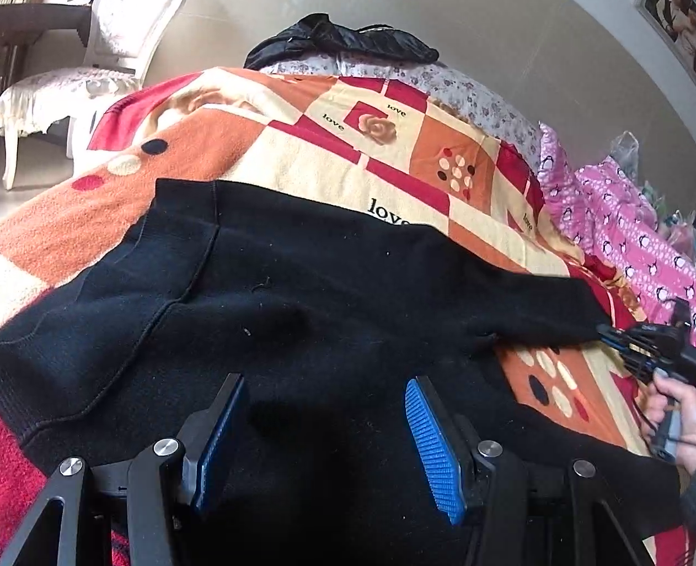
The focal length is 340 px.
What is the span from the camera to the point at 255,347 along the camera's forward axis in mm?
147

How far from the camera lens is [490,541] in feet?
0.148

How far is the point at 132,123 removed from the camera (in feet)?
1.436

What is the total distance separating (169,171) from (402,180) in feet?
0.934

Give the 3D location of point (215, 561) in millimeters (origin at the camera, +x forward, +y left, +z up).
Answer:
(77, 42, -91)

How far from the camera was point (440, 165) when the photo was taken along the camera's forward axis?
80.6cm

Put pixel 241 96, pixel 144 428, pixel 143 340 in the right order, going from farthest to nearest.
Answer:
pixel 241 96
pixel 143 340
pixel 144 428

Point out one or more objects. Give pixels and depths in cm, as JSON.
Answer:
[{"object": "black pants", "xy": [310, 317], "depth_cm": 17.9}, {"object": "white chair", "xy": [112, 52], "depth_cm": 93.1}]

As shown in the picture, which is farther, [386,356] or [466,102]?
[466,102]

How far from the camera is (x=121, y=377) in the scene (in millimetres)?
105

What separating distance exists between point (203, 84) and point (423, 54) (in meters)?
0.755

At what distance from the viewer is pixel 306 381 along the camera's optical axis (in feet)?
0.480

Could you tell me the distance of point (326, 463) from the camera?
0.121m

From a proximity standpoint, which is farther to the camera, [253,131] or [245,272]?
[253,131]

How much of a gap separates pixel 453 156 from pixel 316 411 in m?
0.863

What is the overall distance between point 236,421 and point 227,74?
73.7cm

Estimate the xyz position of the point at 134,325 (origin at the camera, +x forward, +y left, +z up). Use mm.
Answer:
(120, 89, -17)

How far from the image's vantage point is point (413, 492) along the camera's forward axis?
0.118m
